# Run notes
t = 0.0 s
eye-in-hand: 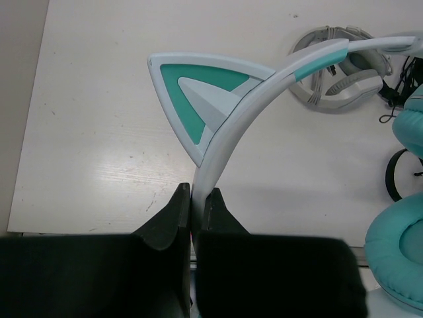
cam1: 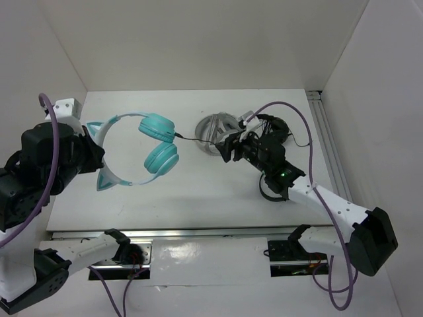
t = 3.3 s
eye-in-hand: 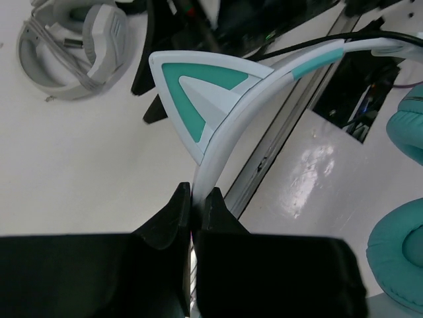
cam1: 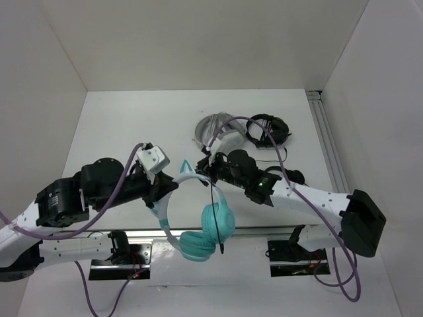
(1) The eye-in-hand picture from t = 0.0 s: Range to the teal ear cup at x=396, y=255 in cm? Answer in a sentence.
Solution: The depth at the teal ear cup at x=396, y=255 is 15.7 cm.
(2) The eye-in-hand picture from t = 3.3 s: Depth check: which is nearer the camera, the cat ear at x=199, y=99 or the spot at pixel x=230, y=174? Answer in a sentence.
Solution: Looking at the cat ear at x=199, y=99 and the spot at pixel x=230, y=174, the camera sits closer to the cat ear at x=199, y=99.
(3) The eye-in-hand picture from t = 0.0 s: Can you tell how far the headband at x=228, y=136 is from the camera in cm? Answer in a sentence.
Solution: Judging by eye, the headband at x=228, y=136 is 11.5 cm from the camera.
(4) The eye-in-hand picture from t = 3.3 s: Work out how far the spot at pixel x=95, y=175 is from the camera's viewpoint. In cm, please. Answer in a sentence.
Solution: In camera coordinates, the spot at pixel x=95, y=175 has a depth of 47.0 cm.
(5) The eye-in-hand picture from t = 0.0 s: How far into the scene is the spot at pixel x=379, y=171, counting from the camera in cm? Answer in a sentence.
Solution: The spot at pixel x=379, y=171 is at a depth of 60.8 cm.
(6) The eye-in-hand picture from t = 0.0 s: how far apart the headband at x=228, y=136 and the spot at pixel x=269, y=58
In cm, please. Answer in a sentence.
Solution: The Euclidean distance from the headband at x=228, y=136 to the spot at pixel x=269, y=58 measures 56.8 cm.
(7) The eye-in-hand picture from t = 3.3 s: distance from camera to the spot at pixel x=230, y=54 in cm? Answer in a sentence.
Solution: From the lens, the spot at pixel x=230, y=54 is about 21.2 cm away.
